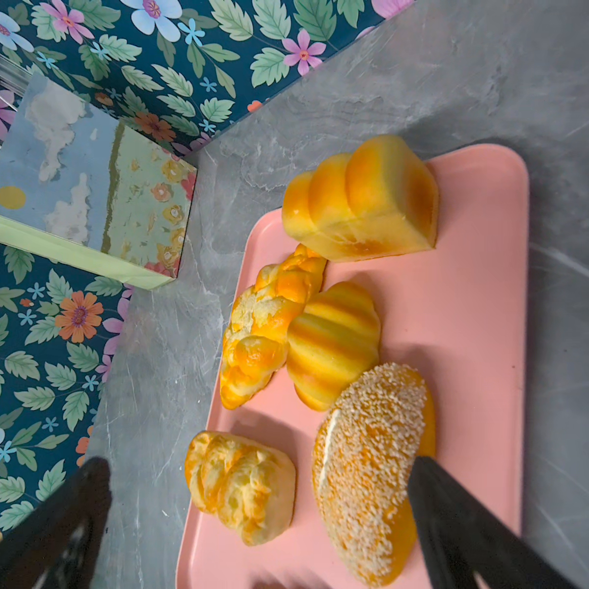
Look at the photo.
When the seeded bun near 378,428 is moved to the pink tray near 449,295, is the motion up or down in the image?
up
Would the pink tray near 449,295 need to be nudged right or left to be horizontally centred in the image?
left
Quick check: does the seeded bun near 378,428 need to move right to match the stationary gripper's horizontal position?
nope
